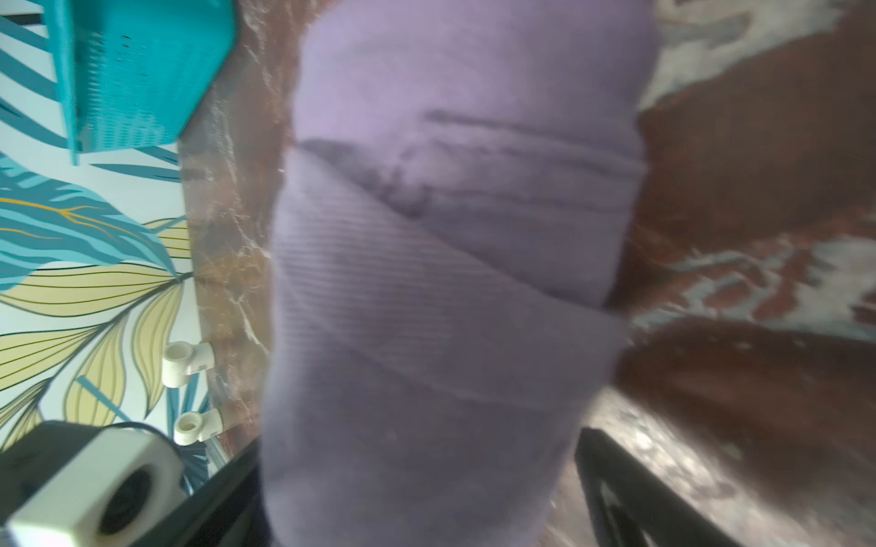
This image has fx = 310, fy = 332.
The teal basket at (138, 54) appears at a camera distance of 24.9 cm.
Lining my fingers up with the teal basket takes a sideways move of 24.1 cm left.
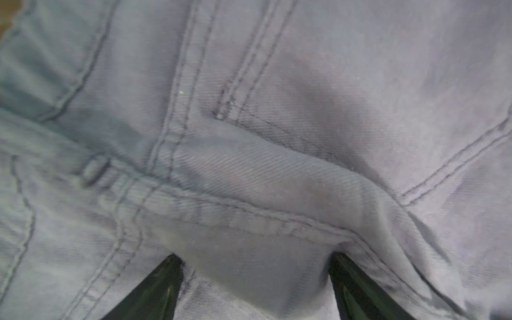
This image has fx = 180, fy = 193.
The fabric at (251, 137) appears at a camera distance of 8.4 cm.
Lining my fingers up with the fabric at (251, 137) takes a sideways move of 0.2 cm left.
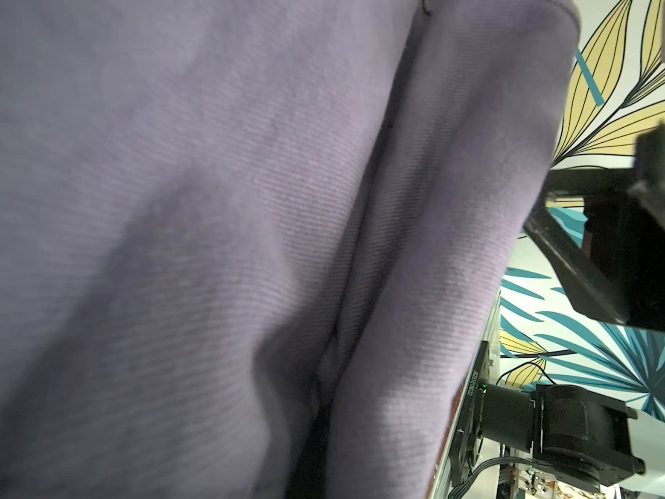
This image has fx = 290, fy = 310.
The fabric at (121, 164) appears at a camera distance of 4.6 cm.
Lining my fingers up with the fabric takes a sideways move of 3.7 cm left.
